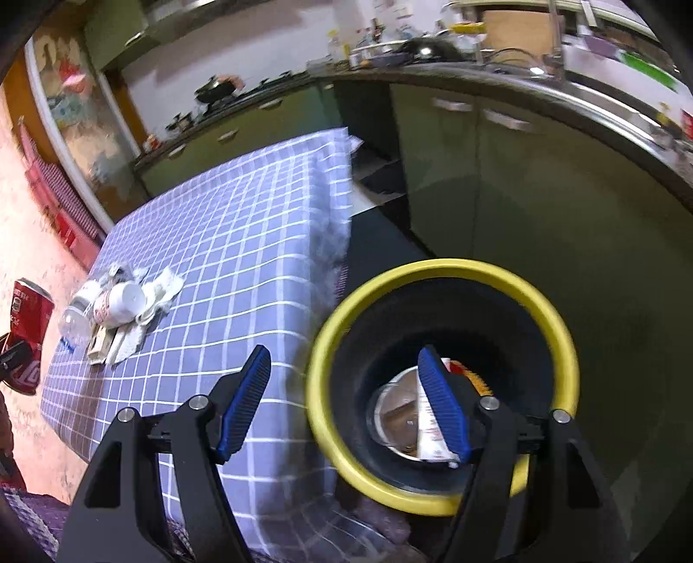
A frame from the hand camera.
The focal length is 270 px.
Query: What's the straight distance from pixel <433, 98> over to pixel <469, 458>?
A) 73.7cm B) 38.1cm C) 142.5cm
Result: A) 73.7cm
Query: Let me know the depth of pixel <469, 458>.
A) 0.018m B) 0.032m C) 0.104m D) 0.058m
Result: D) 0.058m
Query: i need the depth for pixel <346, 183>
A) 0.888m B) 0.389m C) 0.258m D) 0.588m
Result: B) 0.389m
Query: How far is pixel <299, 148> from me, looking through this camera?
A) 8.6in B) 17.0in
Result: B) 17.0in
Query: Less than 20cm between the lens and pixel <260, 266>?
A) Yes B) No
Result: B) No
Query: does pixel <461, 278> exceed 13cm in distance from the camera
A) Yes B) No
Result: A) Yes
